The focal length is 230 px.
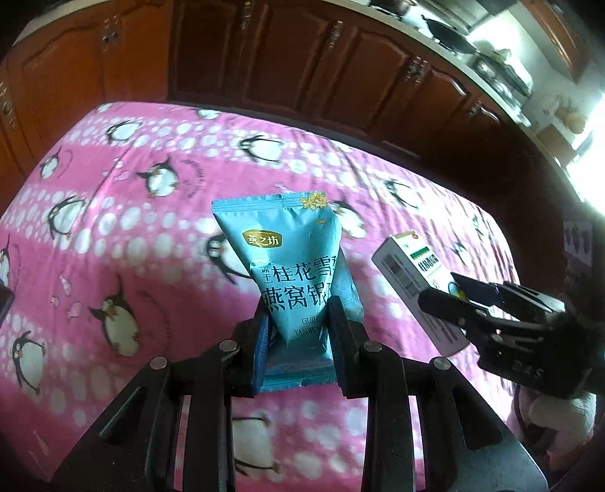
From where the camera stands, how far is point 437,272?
15.9 cm

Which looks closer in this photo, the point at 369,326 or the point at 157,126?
the point at 369,326

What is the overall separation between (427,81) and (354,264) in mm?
1175

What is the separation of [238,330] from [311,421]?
3.99 inches

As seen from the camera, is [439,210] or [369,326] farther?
[439,210]

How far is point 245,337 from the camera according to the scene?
0.09 metres

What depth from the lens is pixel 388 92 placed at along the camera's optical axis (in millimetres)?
900

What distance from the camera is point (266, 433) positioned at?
120 millimetres

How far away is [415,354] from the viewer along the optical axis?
7.04 inches

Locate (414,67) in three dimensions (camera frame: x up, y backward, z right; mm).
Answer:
(852, -751, 540)

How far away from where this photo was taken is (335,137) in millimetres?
1177

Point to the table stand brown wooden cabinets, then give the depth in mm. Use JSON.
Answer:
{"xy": [303, 64], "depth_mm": 821}

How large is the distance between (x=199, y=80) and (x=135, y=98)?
0.35 metres

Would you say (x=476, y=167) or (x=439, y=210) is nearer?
(x=439, y=210)

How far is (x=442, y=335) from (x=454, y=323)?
30mm

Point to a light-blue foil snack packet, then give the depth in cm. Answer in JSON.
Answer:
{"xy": [295, 265], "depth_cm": 11.8}

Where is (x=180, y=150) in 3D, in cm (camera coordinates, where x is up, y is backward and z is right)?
(10.5, -21.3, -12.9)

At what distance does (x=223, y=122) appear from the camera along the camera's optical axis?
25.4cm

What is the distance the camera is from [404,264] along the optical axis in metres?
0.16
